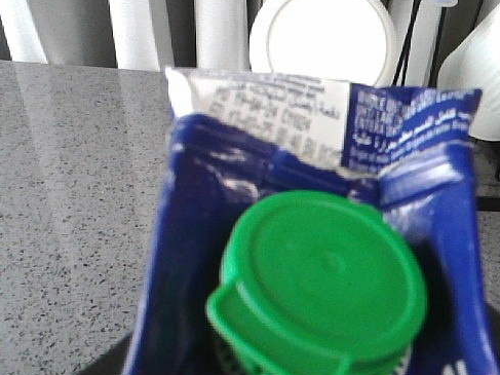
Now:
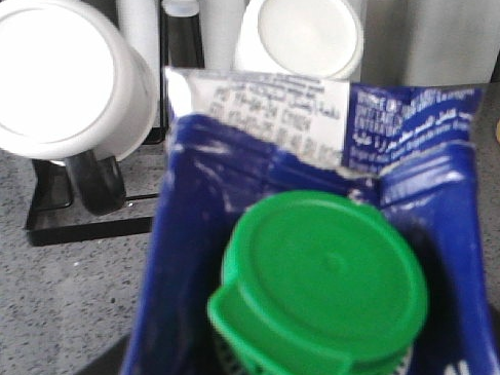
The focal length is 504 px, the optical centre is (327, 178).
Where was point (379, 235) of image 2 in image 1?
moved
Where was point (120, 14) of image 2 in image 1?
hidden
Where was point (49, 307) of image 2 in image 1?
hidden
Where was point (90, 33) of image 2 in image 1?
[369, 16]
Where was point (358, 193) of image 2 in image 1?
moved
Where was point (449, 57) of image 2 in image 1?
out of view
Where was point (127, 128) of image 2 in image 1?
hidden
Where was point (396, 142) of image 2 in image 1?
moved
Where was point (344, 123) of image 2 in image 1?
moved
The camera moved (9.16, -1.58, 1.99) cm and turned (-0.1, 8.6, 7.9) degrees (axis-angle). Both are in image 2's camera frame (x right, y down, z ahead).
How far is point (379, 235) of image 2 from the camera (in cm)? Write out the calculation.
Match in image 1: it moved, so can't triangulate
Depth ≈ 8.4 cm
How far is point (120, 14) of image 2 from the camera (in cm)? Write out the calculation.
Match in image 1: hidden, so can't triangulate
Depth ≈ 47.5 cm
